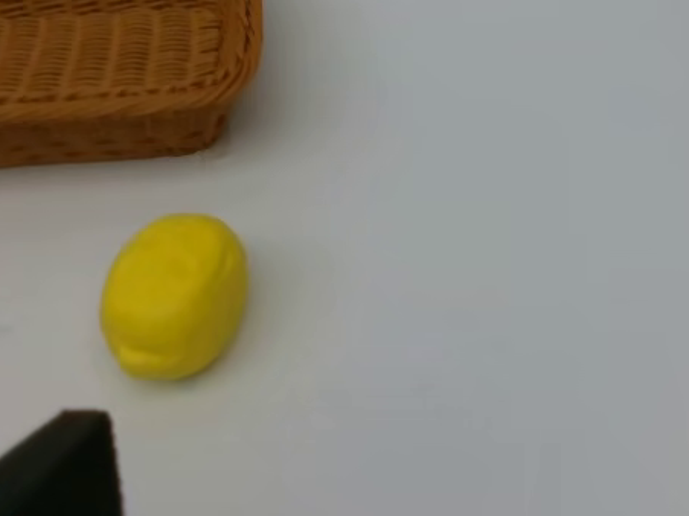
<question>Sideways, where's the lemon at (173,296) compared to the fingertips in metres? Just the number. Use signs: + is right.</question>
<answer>-0.107</answer>
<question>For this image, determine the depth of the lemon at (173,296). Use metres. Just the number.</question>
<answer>0.402</answer>
